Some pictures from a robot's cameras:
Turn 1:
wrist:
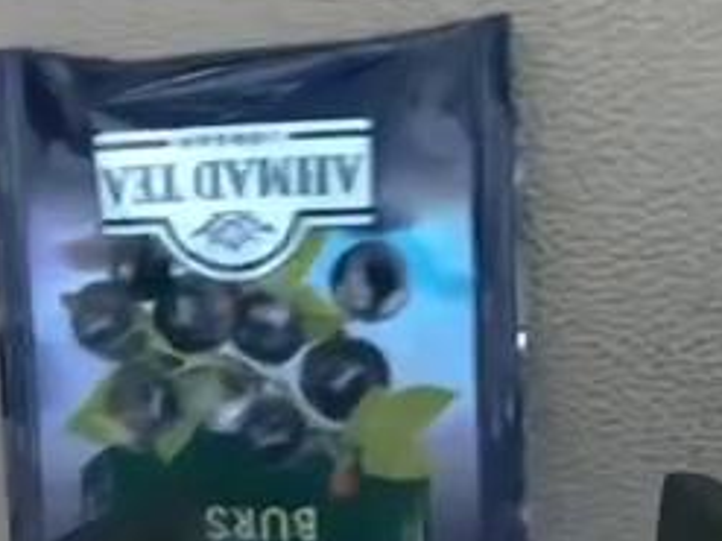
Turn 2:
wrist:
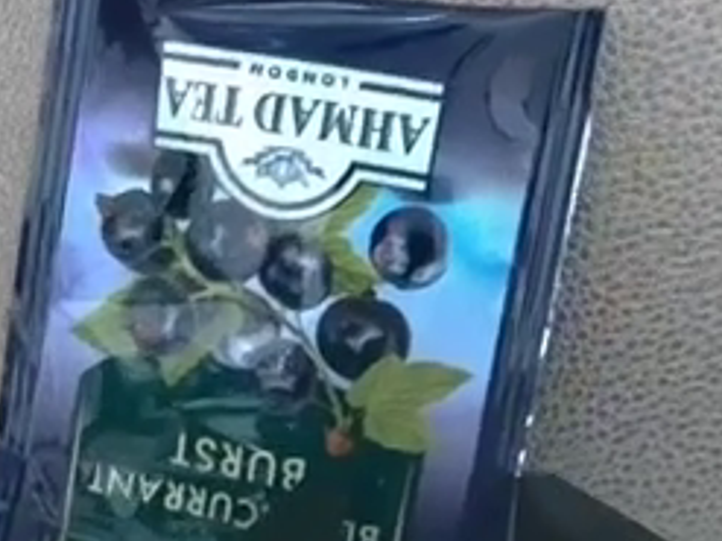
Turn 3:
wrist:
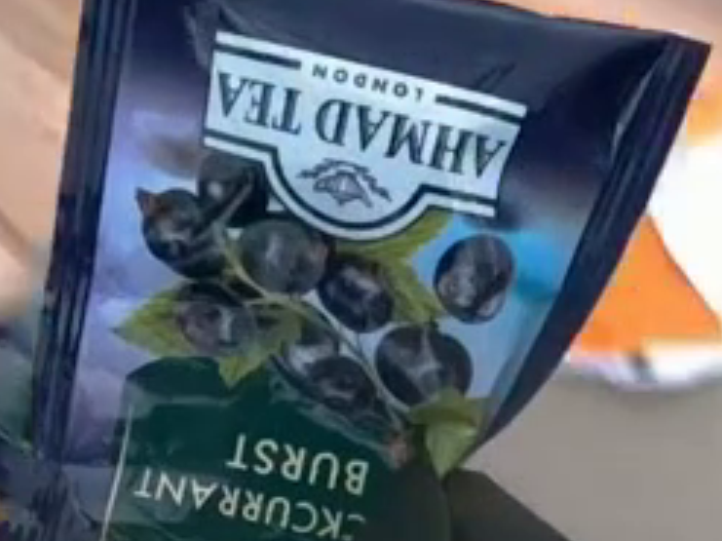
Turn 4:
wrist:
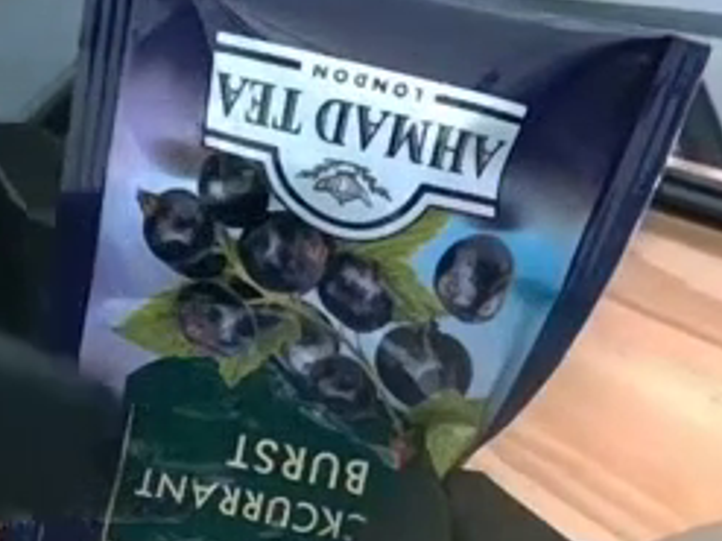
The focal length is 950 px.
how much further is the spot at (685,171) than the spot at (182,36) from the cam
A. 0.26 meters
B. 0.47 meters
B
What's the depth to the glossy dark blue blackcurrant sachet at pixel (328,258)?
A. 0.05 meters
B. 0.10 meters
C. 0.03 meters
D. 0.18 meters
B
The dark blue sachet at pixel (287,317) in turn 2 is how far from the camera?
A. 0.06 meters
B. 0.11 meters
B
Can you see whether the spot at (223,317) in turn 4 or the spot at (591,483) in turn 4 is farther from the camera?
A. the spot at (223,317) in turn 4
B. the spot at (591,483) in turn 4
B
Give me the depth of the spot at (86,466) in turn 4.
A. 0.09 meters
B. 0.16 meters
A
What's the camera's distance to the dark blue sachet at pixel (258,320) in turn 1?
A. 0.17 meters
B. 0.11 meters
B
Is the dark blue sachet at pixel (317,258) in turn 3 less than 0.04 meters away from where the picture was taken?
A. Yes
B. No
B
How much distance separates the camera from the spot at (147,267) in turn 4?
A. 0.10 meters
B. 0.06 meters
A
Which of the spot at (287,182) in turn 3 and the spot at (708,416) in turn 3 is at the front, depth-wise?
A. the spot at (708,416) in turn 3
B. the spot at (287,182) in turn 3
B
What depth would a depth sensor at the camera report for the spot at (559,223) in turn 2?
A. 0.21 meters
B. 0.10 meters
B
